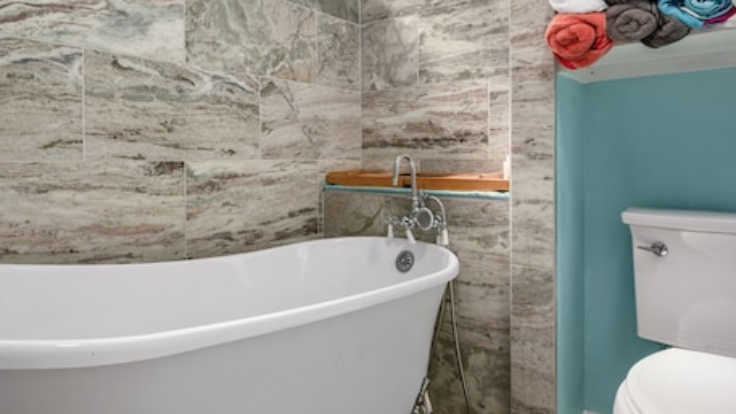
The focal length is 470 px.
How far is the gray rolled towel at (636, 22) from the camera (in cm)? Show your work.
Endpoints: (605, 19), (661, 19)
Actual size ≈ 14.9 cm
Apparent size = 661 − 605 = 56 px
Distance = focal length × actual size ÷ apparent size = 470 × 14.9 ÷ 56 = 125.1 cm
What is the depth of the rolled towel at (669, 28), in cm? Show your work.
Endpoints: (674, 17), (652, 48)
Actual size ≈ 9.9 cm
Apparent size = √((674 − 652)² + (48 − 17)²) = 38 px
Distance = focal length × actual size ÷ apparent size = 470 × 9.9 ÷ 38 = 122.4 cm
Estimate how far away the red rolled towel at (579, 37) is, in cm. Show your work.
Endpoints: (545, 41), (612, 41)
Actual size ≈ 19.1 cm
Apparent size = 612 − 545 = 67 px
Distance = focal length × actual size ÷ apparent size = 470 × 19.1 ÷ 67 = 134.0 cm
